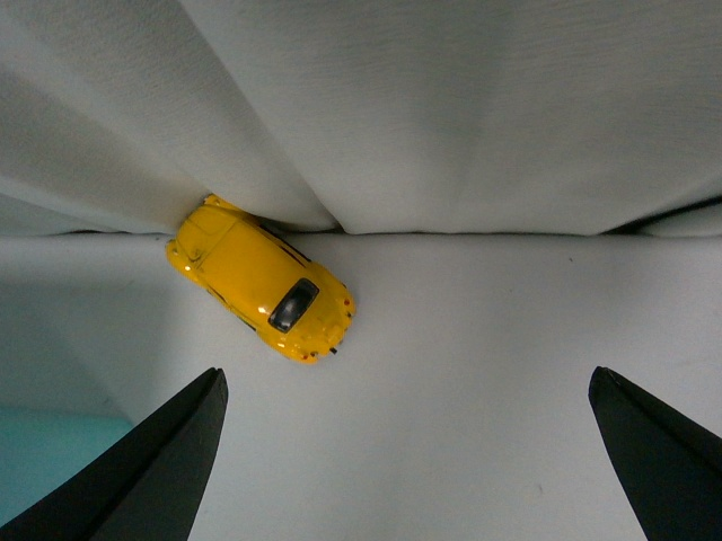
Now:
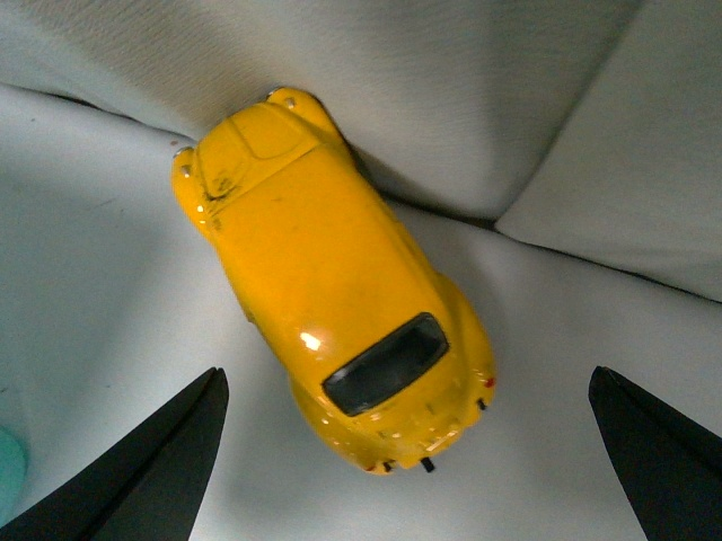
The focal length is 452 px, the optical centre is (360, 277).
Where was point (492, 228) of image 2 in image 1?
[342, 232]
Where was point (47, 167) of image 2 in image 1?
[87, 274]
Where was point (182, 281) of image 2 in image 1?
[187, 310]
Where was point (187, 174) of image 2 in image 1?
[176, 253]
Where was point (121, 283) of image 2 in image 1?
[154, 323]
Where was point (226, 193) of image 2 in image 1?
[199, 256]
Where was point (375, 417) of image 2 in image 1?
[296, 330]
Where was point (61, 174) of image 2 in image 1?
[97, 275]
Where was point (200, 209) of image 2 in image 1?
[188, 268]
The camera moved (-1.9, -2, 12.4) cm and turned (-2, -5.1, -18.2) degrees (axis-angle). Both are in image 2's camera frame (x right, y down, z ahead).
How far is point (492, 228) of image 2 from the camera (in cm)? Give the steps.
In image 1: (342, 232)
Lens distortion: small
Without the rotation = (342, 232) rotated by (2, 5.1, 18.2) degrees = (399, 219)
Disparity in x = 399 - 492 = -93 px
Pixels from centre = 399 - 360 = 39 px
Depth = (focal length * move right - pixels from centre * move ahead) / disparity = (452 * (-1.9) - 39 * 12.4) / (-93) = (-858.8 - 483.6) / (-93) = -1342.4 / (-93) = 14.4 cm
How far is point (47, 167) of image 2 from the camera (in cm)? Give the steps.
In image 1: (87, 274)
Lens distortion: small
Without the rotation = (87, 274) rotated by (2, 5.1, 18.2) degrees = (154, 184)
Disparity in x = 154 - 47 = 107 px
Pixels from centre = 154 - 360 = -206 px
Depth = (focal length * move right - pixels from centre * move ahead) / disparity = (452 * (-1.9) - (-206) * 12.4) / 107 = (-858.8 - (-2554.4)) / 107 = 1695.6 / 107 = 15.8 cm
